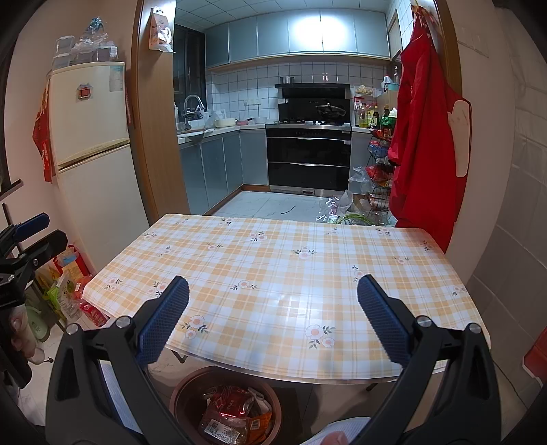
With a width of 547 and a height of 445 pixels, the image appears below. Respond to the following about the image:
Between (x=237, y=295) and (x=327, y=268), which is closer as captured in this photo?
(x=237, y=295)

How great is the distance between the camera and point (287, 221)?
0.84m

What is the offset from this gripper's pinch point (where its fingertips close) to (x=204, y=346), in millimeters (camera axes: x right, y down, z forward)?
(-149, 234, 242)

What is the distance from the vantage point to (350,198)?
167.6cm

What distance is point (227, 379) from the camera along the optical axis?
0.43m

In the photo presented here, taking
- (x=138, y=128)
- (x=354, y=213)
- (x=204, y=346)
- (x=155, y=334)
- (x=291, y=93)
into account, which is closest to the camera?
(x=155, y=334)

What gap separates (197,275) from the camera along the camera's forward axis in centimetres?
57.3

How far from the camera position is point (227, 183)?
2.17 m

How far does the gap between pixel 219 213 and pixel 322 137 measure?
130.8 cm

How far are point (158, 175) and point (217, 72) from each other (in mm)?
2223

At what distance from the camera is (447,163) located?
549 millimetres

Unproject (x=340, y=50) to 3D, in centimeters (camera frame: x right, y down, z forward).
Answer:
(72.8, -184.9, 166.9)

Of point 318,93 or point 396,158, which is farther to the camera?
point 318,93

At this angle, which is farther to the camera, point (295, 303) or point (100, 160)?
point (100, 160)

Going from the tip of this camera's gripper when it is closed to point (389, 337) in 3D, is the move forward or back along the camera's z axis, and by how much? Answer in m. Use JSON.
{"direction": "back", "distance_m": 0.057}

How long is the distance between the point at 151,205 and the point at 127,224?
0.21m

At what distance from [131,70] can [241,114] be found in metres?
2.07

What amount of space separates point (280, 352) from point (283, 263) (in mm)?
290

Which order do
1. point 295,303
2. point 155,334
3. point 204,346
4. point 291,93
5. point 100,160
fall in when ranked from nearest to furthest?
point 155,334 → point 204,346 → point 295,303 → point 100,160 → point 291,93

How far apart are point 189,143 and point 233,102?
157.9cm

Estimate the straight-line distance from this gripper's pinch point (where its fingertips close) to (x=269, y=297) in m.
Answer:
0.40

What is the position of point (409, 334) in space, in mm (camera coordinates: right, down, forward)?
(53, 45, 61)

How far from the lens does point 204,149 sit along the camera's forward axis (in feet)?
5.56

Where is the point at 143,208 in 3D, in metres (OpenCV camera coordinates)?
(-0.813, -0.066, 1.129)

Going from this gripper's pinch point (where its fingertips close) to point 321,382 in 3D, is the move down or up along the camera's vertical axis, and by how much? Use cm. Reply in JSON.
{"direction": "down", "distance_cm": 27.0}

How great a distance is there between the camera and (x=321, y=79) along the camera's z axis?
2161 millimetres

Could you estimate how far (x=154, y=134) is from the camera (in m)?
1.04
